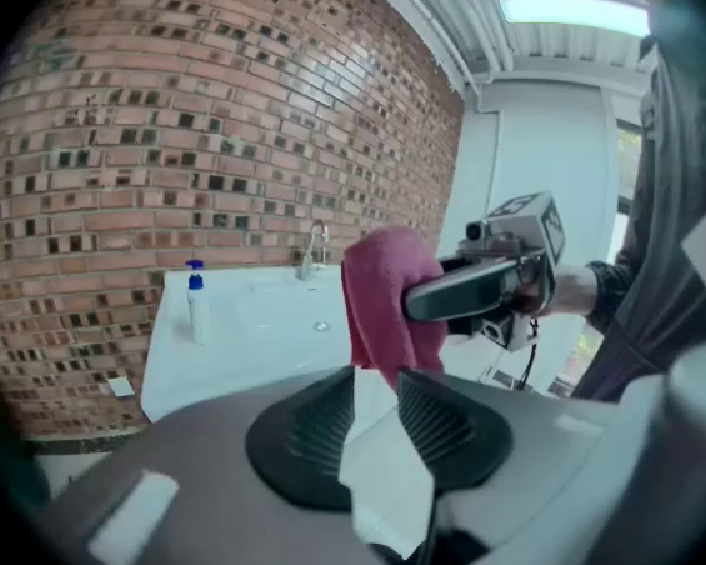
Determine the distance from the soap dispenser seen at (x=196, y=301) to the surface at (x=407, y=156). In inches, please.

Roughly 49.4 inches.

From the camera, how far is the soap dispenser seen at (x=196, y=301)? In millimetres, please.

It's about 470 millimetres away.

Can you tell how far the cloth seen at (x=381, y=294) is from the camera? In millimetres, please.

Approximately 128 millimetres.

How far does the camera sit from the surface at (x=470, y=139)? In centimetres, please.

It's roughly 124.8 centimetres from the lens.

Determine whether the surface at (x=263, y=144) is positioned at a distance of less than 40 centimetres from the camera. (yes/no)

No

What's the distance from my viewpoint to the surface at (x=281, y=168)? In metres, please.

The surface at (x=281, y=168) sits about 0.621 metres away.

